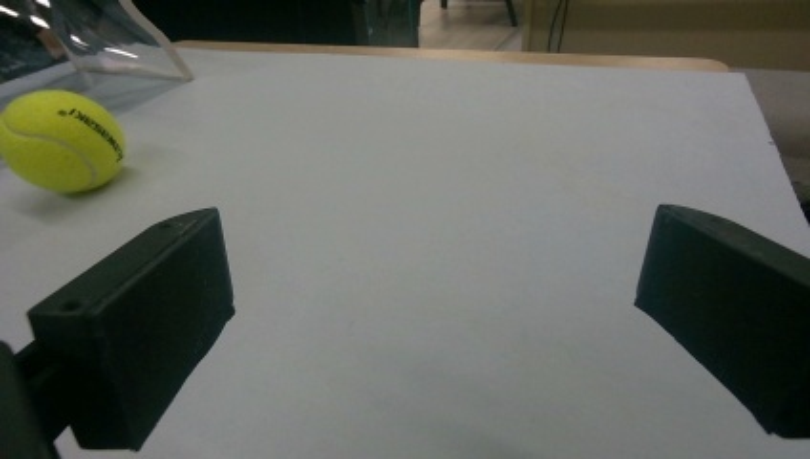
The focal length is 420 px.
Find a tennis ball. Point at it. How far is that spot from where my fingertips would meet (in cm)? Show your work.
Where the fingertips would meet: pixel (436, 261), depth ≈ 11.2 cm
Tennis ball: pixel (60, 131), depth ≈ 24.9 cm
Forward = object depth - fingertip depth = 24.9 - 11.2 = 13.7 cm
Right of the fingertips ≈ -21.7 cm
Down from the fingertips ≈ -6.9 cm
Straight-line distance = √(forward² + right² + down²) = √(13.7² + (-21.7)² + (-6.9)²) = 26.6 cm
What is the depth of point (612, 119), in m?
0.30
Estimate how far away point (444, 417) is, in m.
0.14
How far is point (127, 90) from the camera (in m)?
0.45
